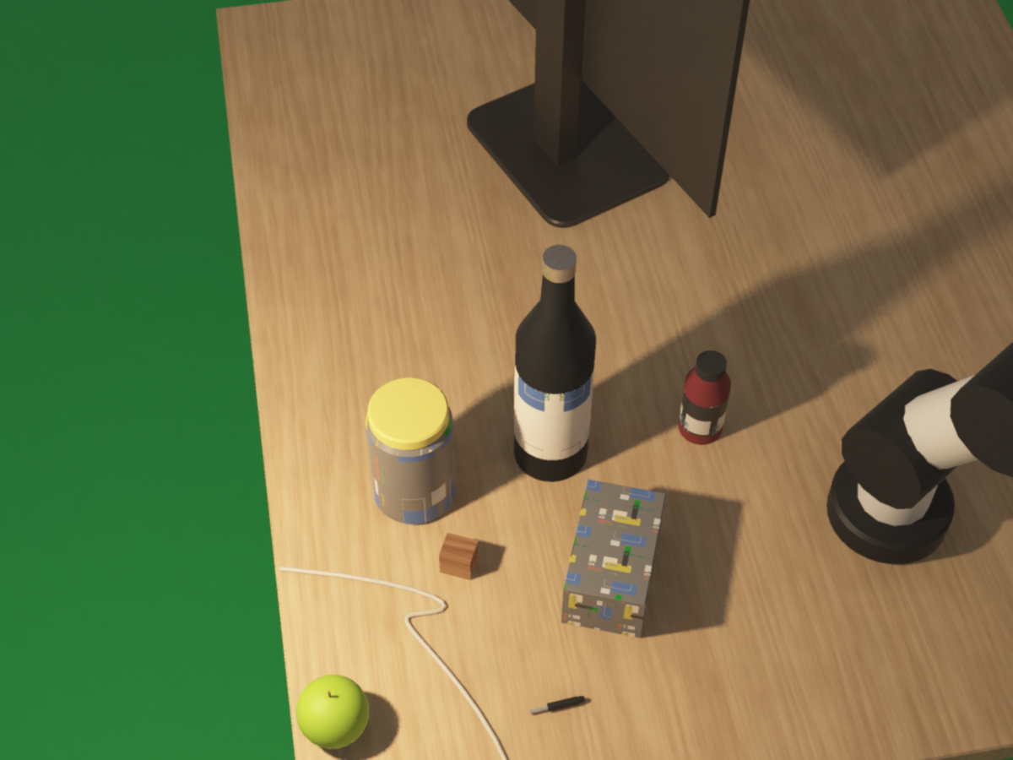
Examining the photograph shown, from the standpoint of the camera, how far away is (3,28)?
3363 millimetres

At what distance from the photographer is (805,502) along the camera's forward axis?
1.61m

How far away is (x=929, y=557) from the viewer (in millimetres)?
1569

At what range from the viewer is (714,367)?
157.0cm

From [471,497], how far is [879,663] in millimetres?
427

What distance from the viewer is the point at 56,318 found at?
9.486 feet

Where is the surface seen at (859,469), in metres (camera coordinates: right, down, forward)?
(0.332, 0.084, 1.499)

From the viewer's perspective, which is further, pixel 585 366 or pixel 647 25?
pixel 647 25

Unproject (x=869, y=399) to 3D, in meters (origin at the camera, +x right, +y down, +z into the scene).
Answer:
(0.382, 0.020, 1.685)

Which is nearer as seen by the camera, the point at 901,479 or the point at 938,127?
the point at 901,479

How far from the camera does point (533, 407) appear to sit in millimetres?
1528

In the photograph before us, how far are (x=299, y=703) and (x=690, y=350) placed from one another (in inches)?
22.94

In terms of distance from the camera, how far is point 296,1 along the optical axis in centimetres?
206.4

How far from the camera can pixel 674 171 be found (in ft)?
5.52

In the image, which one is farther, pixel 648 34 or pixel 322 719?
pixel 648 34

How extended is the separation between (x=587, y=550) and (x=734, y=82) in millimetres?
462

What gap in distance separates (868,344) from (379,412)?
0.57m
